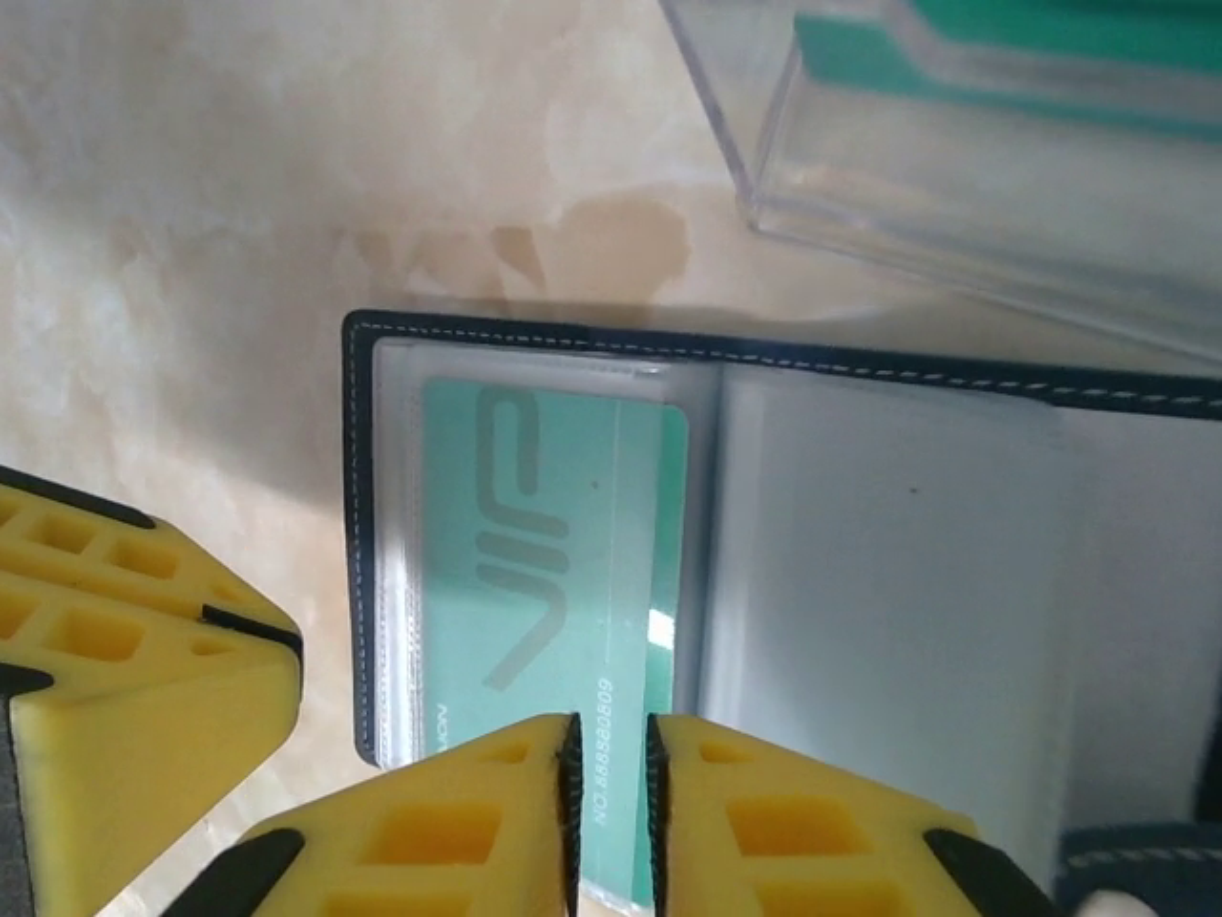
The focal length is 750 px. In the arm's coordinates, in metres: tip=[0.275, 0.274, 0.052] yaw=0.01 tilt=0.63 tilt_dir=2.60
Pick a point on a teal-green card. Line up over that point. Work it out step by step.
Teal-green card: pixel (554, 554)
Going straight down, the gripper lands at: (715, 667)
Offset right in the image: about -0.028 m
Offset up in the image: about 0.015 m
Image right, in the arm's axes = (cos(yaw), sin(yaw)) = (cos(0.01), sin(0.01)) = (1.000, 0.010)
Image up, in the arm's axes = (-sin(yaw), cos(yaw)) = (-0.010, 1.000)
Move = offset right * image right + offset up * image up = -0.028 * (1.000, 0.010) + 0.015 * (-0.010, 1.000) = (-0.028, 0.015) m
Goal = tip + move = (0.275, 0.274) + (-0.028, 0.015) = (0.247, 0.289) m
Length of the move = sqrt((-0.028)^2 + 0.015^2) = 0.032 m
Lined up before moving (within 0.02 m)? 0.032 >= 0.02, so no
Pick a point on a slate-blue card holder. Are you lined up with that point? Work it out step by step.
Slate-blue card holder: pixel (1154, 868)
Going straight down, the gripper lands at: (715, 667)
Offset right in the image: about 0.060 m
Offset up in the image: about -0.018 m
Image right, in the arm's axes = (cos(yaw), sin(yaw)) = (cos(0.01), sin(0.01)) = (1.000, 0.010)
Image up, in the arm's axes = (-sin(yaw), cos(yaw)) = (-0.010, 1.000)
Move = offset right * image right + offset up * image up = 0.060 * (1.000, 0.010) + (-0.018) * (-0.010, 1.000) = (0.060, -0.017) m
Goal = tip + move = (0.275, 0.274) + (0.060, -0.017) = (0.335, 0.257) m
Length of the move = sqrt(0.060^2 + (-0.017)^2) = 0.062 m
Lined up (within 0.02 m)? 0.062 >= 0.02, so no
